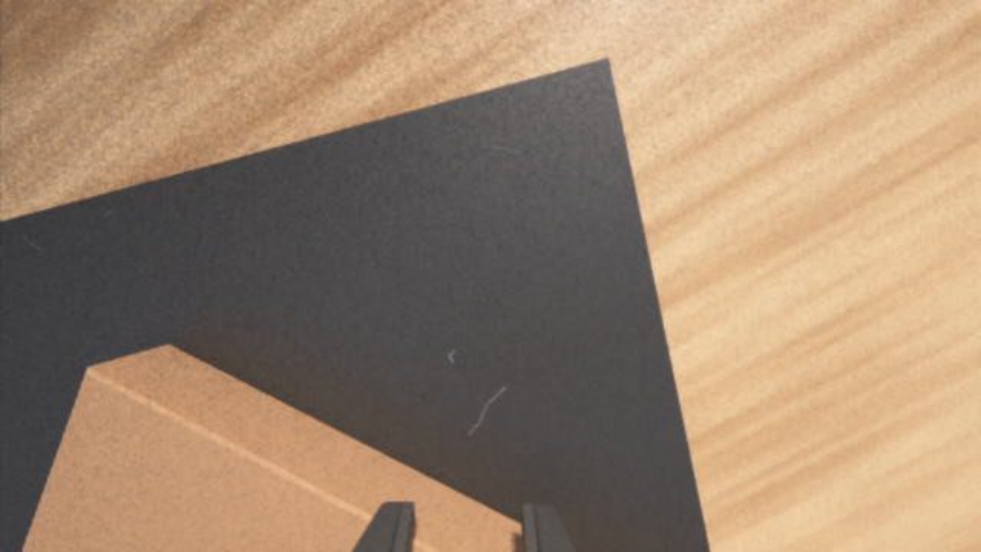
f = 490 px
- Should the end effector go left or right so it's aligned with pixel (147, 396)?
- left
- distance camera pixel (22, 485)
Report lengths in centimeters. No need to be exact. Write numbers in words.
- thirteen centimetres
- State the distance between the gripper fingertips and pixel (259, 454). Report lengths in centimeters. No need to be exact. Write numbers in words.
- four centimetres
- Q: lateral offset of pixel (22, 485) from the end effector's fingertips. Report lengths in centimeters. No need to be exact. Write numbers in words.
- twelve centimetres to the left
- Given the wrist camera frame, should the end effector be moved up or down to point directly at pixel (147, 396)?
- up
